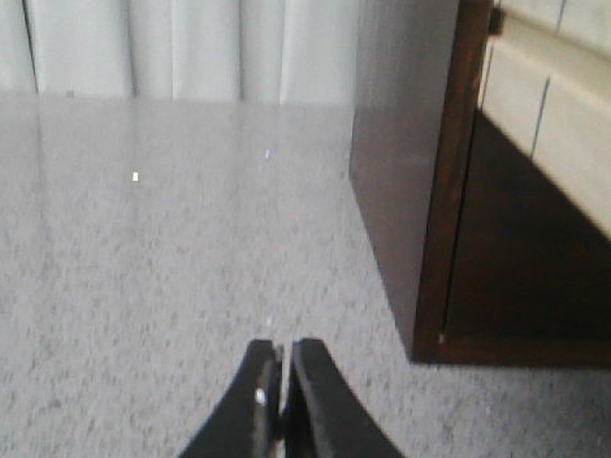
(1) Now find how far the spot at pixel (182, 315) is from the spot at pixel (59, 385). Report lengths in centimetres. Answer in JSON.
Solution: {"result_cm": 6.9}
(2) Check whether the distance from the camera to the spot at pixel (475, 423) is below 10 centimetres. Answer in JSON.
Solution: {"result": false}
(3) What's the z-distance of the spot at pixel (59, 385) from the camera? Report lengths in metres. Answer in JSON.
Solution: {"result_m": 0.262}
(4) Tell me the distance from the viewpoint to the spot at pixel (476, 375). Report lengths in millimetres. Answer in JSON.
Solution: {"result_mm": 285}
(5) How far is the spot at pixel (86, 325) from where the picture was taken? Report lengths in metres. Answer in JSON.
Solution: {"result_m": 0.302}
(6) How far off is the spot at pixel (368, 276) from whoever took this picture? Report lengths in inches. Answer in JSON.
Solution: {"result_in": 14.3}
